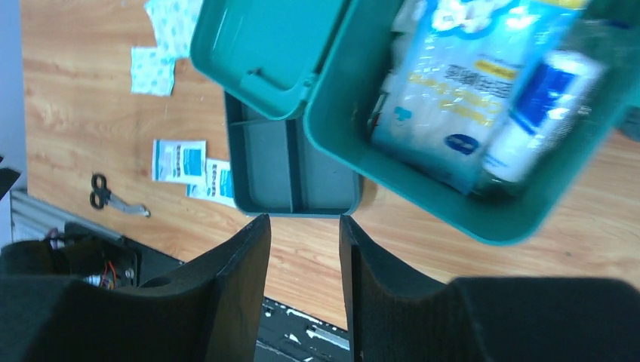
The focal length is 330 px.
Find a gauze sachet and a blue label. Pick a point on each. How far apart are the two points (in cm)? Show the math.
Gauze sachet: pixel (481, 38), depth ≈ 20.6 cm
Blue label: pixel (460, 142), depth ≈ 24.6 cm
Gap in the image plane ≈ 6.3 cm
Depth gap = 24.6 − 20.6 = 4.0 cm
Total distance = √(gap in the image plane² + depth gap²) = √(6.3² + 4.0²) = 7.5 cm
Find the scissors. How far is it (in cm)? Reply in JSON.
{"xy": [103, 197], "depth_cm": 53.7}
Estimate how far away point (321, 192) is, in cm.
36.2
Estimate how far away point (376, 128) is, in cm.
28.5
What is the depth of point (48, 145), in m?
0.599
